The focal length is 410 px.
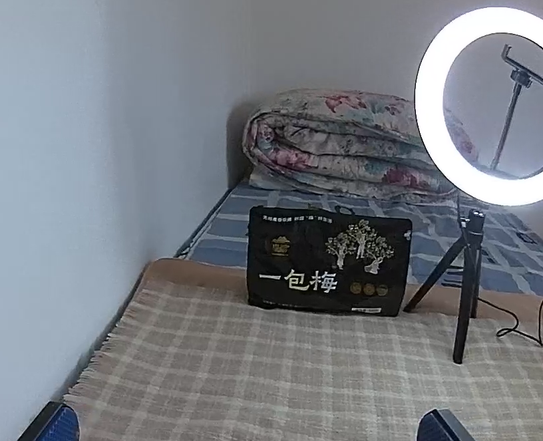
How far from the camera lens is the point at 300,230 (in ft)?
1.881

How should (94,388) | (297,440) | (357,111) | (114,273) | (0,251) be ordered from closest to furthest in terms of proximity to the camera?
(0,251) → (297,440) → (94,388) → (114,273) → (357,111)

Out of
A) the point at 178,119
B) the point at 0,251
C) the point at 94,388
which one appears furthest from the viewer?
the point at 178,119

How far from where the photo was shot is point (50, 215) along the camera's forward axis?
1.262 ft

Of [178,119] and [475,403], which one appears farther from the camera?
[178,119]

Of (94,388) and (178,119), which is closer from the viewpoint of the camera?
(94,388)

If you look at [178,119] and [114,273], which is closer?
[114,273]

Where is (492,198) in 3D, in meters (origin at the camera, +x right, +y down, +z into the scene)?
(0.289, -0.039, 0.484)

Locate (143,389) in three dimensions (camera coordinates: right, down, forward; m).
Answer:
(-0.140, 0.181, 0.403)

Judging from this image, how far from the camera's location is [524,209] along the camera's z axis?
5.487ft

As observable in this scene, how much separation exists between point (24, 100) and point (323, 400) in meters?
0.431

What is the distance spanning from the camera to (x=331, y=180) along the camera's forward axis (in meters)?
1.253

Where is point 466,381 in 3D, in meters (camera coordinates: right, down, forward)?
(0.250, 0.192, 0.447)

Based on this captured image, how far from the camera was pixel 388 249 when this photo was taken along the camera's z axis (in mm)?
570

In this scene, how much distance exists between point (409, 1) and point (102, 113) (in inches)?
58.53

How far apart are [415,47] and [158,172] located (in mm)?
1322

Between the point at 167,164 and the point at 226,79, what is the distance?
1.656 ft

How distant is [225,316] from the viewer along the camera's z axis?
0.555 meters

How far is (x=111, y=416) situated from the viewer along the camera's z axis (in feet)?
1.169

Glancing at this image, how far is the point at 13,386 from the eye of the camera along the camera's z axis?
31.3 cm

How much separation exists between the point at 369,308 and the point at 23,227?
1.530 feet

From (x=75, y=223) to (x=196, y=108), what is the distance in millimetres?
513

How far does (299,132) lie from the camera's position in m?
1.208
